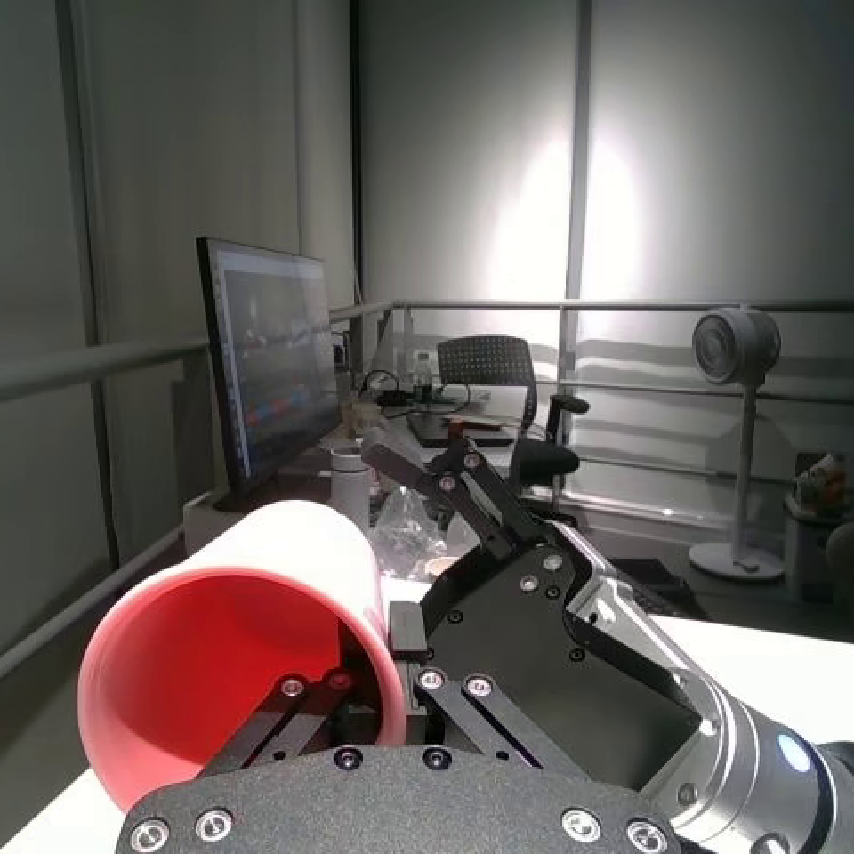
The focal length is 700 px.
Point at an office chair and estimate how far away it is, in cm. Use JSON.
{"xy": [490, 376], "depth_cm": 283.6}
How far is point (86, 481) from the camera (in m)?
1.26
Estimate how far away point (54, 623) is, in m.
0.94
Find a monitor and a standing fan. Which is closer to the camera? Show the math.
Monitor: pixel (269, 367), depth: about 117.2 cm
Standing fan: pixel (737, 347), depth: about 239.5 cm
Depths: 117.2 < 239.5
Answer: monitor
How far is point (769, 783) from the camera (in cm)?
21.7
